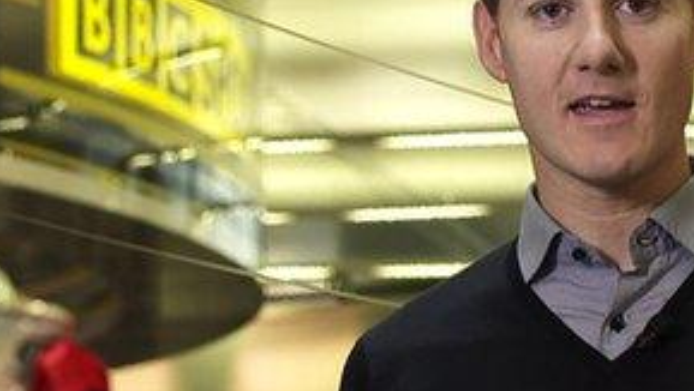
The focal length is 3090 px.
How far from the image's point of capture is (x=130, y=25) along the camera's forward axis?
13.3ft

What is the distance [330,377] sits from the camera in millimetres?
4182

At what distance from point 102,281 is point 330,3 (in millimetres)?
595

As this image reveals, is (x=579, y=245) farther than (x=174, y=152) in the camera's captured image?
No

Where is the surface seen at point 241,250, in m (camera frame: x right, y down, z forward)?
(-0.14, 0.07, 4.13)

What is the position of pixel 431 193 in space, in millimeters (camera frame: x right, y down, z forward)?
(116, -3, 4283)

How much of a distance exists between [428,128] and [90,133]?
58 centimetres

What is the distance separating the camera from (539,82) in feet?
4.97

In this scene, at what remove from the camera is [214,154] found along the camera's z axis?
413cm

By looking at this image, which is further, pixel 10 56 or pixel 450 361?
pixel 10 56

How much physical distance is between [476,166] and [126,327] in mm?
622

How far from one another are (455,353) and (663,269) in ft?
0.38

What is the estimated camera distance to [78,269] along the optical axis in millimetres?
3945

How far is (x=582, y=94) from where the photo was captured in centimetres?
150

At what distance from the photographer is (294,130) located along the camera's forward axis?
427 centimetres

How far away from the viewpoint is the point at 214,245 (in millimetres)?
4109

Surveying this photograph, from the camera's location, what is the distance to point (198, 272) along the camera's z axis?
4072 millimetres

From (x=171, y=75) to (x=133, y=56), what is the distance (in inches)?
3.1

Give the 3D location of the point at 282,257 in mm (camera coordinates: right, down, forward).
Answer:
(-87, 84, 4163)

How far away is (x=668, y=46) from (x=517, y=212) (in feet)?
9.13

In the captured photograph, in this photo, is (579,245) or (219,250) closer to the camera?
(579,245)
